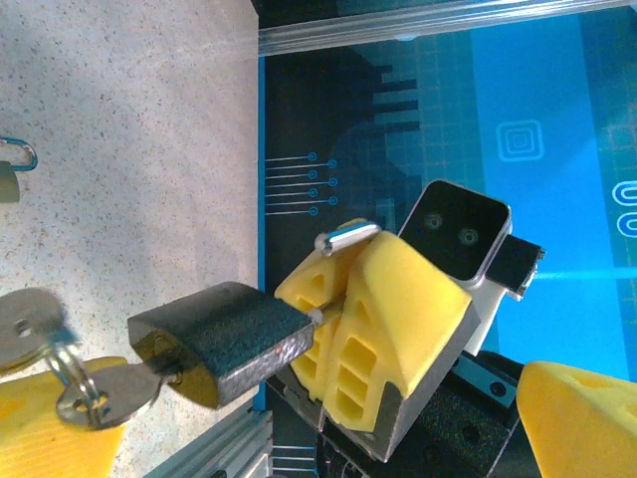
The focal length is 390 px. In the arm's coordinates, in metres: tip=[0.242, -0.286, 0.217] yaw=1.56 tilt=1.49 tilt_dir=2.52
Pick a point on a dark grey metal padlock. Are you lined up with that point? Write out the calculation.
Dark grey metal padlock: at (219, 338)
Spot straight below the gripper: (323, 380)
Offset right in the picture ≈ -0.028 m
Offset up in the picture ≈ 0.004 m
Picture right, in the arm's axes = (cos(yaw), sin(yaw)) = (cos(1.56), sin(1.56)) = (0.011, 1.000)
Picture up, in the arm's axes = (-sin(yaw), cos(yaw)) = (-1.000, 0.011)
Move = offset right × picture right + offset up × picture up = -0.028 × (0.011, 1.000) + 0.004 × (-1.000, 0.011) = (-0.004, -0.028) m
New position = tip + move = (0.242, -0.286) + (-0.004, -0.028) = (0.238, -0.314) m
Length of the move = √((-0.004)² + (-0.028)²) = 0.028 m
Lined up (within 0.02 m)? 0.028 ≥ 0.02, so no
